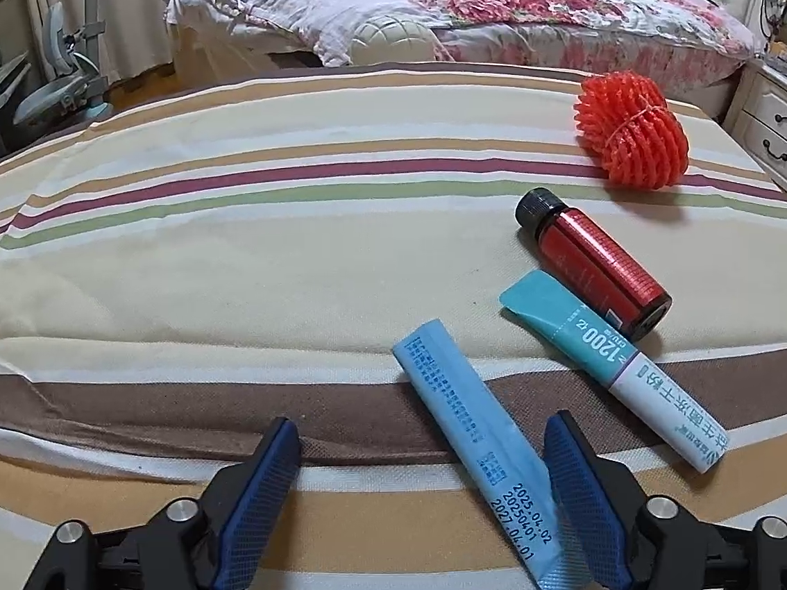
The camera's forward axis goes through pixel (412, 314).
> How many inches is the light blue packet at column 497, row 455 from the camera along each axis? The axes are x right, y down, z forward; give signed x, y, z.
[0.8, 1.5, 4.3]
